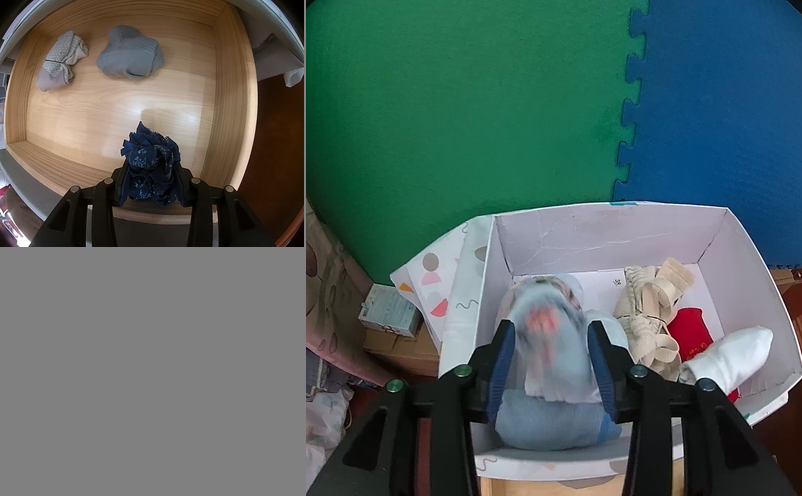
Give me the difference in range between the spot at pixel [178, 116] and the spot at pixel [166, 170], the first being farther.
7.6 centimetres

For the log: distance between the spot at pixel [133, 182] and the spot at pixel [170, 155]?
3.6 centimetres

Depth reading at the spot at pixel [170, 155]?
8.3 centimetres

